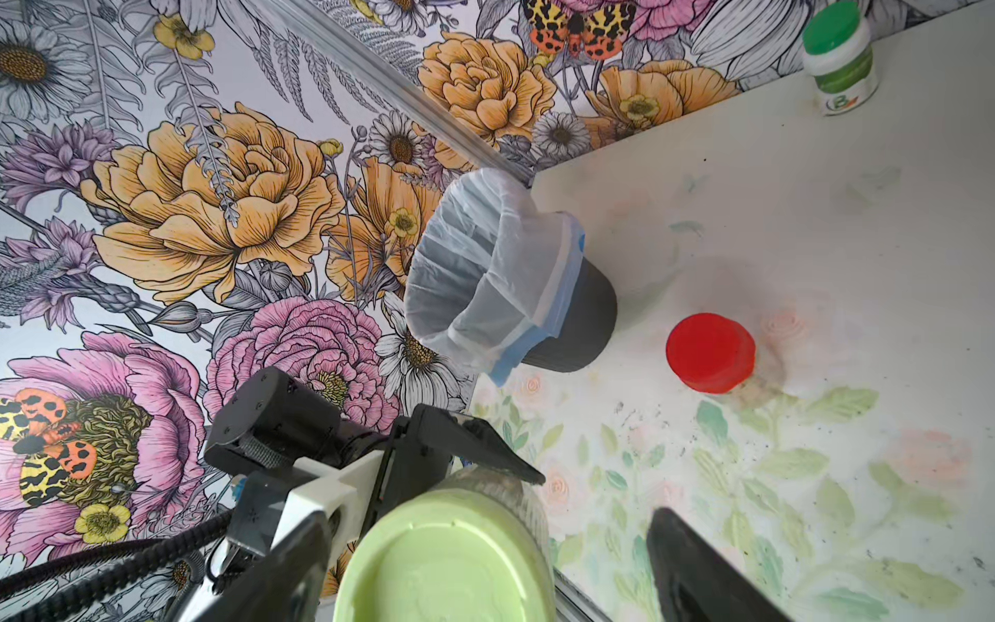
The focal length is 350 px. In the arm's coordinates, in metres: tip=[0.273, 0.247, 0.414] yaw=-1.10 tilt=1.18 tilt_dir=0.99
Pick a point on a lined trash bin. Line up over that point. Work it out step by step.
Lined trash bin: at (500, 279)
Going straight down, the gripper lands at: (821, 520)
Gap right in the picture ~ -0.152 m
Gap up in the picture ~ 0.212 m
Picture right, in the arm's axes = (cos(yaw), sin(yaw)) = (cos(-1.10), sin(-1.10)) = (0.454, -0.891)
Picture up, in the arm's axes = (-sin(yaw), cos(yaw)) = (0.891, 0.454)
Move = gap right * picture right + gap up * picture up = -0.152 * (0.454, -0.891) + 0.212 * (0.891, 0.454) = (0.120, 0.232) m
New position = tip + move = (0.273, 0.247) + (0.120, 0.232) = (0.393, 0.479) m
Distance to move = sqrt(0.120**2 + 0.232**2) = 0.261 m
Lined up already (within 0.02 m)? 0.261 >= 0.02, so no
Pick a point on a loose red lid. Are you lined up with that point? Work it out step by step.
Loose red lid: at (710, 352)
Going straight down, the gripper lands at: (821, 520)
Gap right in the picture ~ -0.016 m
Gap up in the picture ~ 0.128 m
Picture right, in the arm's axes = (cos(yaw), sin(yaw)) = (cos(-1.10), sin(-1.10)) = (0.454, -0.891)
Picture up, in the arm's axes = (-sin(yaw), cos(yaw)) = (0.891, 0.454)
Move = gap right * picture right + gap up * picture up = -0.016 * (0.454, -0.891) + 0.128 * (0.891, 0.454) = (0.107, 0.072) m
New position = tip + move = (0.273, 0.247) + (0.107, 0.072) = (0.380, 0.319) m
Distance to move = sqrt(0.107**2 + 0.072**2) = 0.129 m
Lined up (within 0.02 m)? 0.129 >= 0.02, so no
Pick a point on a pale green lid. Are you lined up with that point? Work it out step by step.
Pale green lid: at (446, 560)
Going straight down, the gripper lands at: (821, 520)
Gap right in the picture ~ -0.050 m
Gap up in the picture ~ -0.013 m
Picture right, in the arm's axes = (cos(yaw), sin(yaw)) = (cos(-1.10), sin(-1.10)) = (0.454, -0.891)
Picture up, in the arm's axes = (-sin(yaw), cos(yaw)) = (0.891, 0.454)
Move = gap right * picture right + gap up * picture up = -0.050 * (0.454, -0.891) + (-0.013) * (0.891, 0.454) = (-0.034, 0.039) m
New position = tip + move = (0.273, 0.247) + (-0.034, 0.039) = (0.239, 0.286) m
Distance to move = sqrt((-0.034)**2 + 0.039**2) = 0.052 m
Lined up (within 0.02 m)? 0.052 >= 0.02, so no
